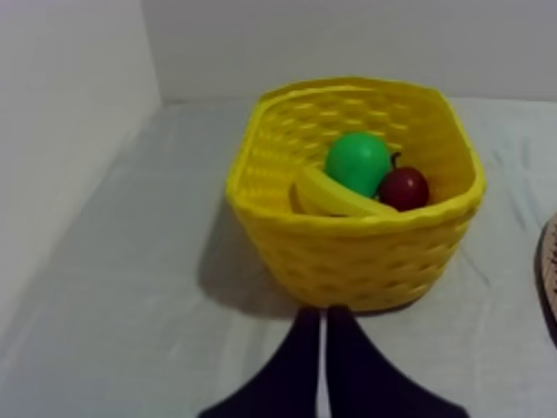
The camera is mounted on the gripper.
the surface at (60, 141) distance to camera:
18.6 in
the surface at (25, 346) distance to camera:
13.5 in
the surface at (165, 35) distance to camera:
26.2 in
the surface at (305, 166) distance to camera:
18.4 in
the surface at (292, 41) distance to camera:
25.2 in
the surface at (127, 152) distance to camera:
24.2 in
